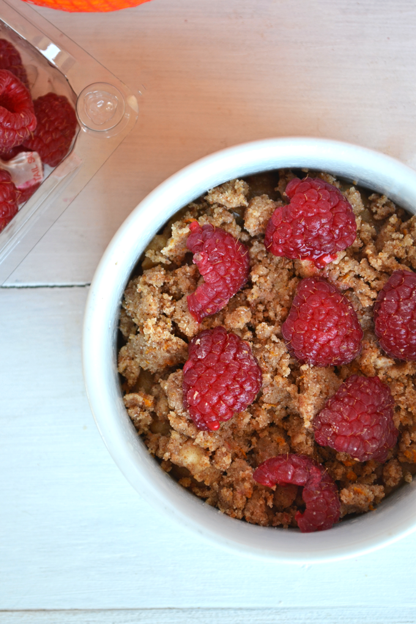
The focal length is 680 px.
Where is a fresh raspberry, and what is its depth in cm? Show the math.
Position in the image: (219, 377)
Edges: (210, 429), (224, 329)
Span in the image = √((224 − 210)² + (429 − 329)²) = 101 px
Real span ≈ 2.4 cm
Distance from the camera = focal length × real span ÷ span in the image = 680 × 2.4 ÷ 101 = 16.2 cm
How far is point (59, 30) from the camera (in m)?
0.190
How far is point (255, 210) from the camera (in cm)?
16.7
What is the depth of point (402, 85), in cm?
19.4
